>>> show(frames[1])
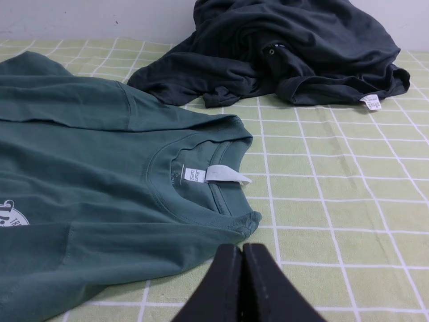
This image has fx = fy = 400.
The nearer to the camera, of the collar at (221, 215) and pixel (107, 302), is pixel (107, 302).
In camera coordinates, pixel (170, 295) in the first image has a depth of 0.28 m.
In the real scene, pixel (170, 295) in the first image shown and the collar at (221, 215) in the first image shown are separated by 0.09 m, point to point.
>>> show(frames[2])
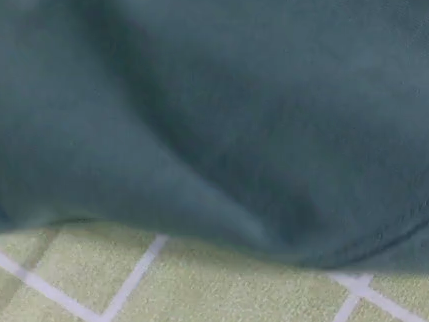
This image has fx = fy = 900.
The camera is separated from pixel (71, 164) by 0.22 m.
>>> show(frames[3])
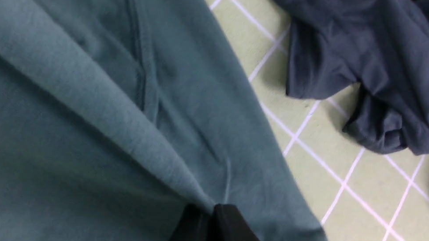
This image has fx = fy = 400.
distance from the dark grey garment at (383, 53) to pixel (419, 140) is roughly 0.07 m
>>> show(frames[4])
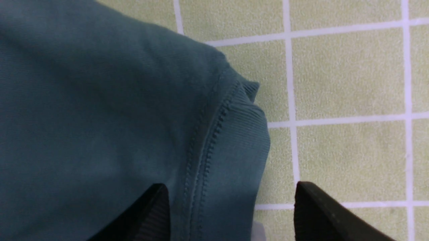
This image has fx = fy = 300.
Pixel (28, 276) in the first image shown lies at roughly 0.28 m from the camera.
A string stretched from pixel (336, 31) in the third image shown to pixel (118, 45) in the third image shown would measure 0.14 m.
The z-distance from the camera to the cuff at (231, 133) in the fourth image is 0.14 m.
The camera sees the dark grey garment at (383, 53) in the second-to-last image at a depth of 0.26 m.
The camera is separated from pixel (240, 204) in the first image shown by 0.36 m.
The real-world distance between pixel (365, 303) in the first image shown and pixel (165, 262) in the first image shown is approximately 0.14 m.
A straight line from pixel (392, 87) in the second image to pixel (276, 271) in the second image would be 0.05 m long.
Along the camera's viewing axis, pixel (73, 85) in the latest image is 0.16 m out.
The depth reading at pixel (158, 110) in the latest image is 0.15 m.
